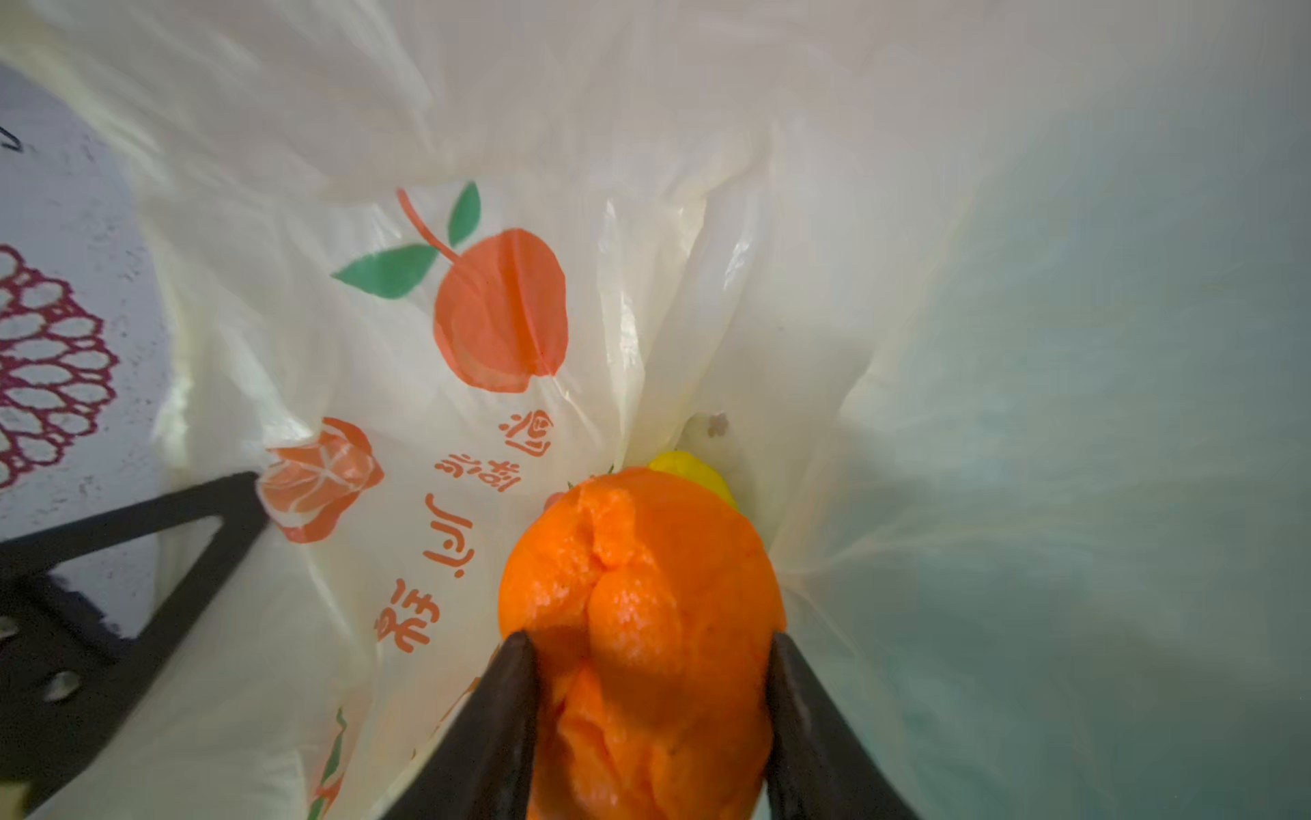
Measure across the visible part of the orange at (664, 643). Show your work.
True size ≈ 4.4 cm
Opposite edges: (532, 643), (770, 643)
Apparent size = 770 - 532 = 238 px
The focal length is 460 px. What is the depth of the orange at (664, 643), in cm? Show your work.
Depth = focal length * true size / apparent size = 460 * 4.4 / 238 = 8.5 cm
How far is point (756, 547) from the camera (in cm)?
9.4
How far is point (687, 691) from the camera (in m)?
0.075
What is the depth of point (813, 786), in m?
0.065
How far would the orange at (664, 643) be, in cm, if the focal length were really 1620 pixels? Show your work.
Depth = focal length * true size / apparent size = 1620 * 4.4 / 238 = 29.9 cm
